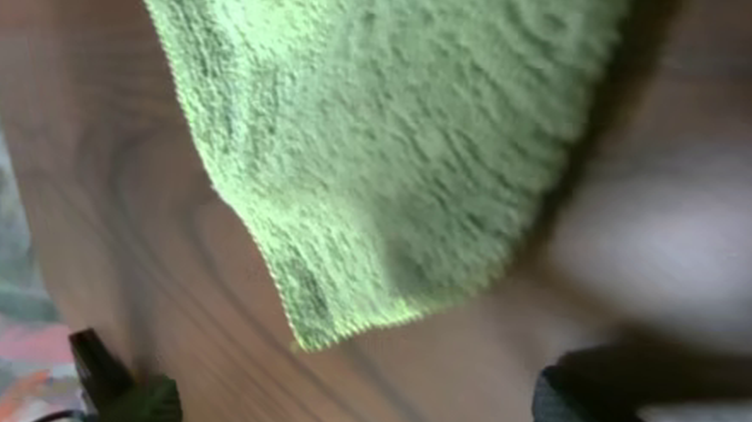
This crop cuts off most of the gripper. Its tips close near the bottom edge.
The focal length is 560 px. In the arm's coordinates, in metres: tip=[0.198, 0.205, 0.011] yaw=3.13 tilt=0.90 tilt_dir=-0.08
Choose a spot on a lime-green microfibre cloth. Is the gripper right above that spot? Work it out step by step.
Lime-green microfibre cloth: at (385, 31)
Spot straight below the gripper: (458, 352)
Error right in the image ≈ -0.020 m
Error up in the image ≈ 0.061 m
Image right, in the arm's axes = (cos(yaw), sin(yaw)) = (cos(3.13), sin(3.13)) = (-1.000, 0.012)
Image up, in the arm's axes = (-sin(yaw), cos(yaw)) = (-0.012, -1.000)
Move = error right * image right + error up * image up = -0.020 * (-1.000, 0.012) + 0.061 * (-0.012, -1.000) = (0.019, -0.061) m
Target = tip + move = (0.198, 0.205) + (0.019, -0.061) = (0.217, 0.144) m
Distance to move = sqrt(0.019^2 + (-0.061)^2) = 0.064 m
Lined up (within 0.02 m)? 0.064 >= 0.02, so no
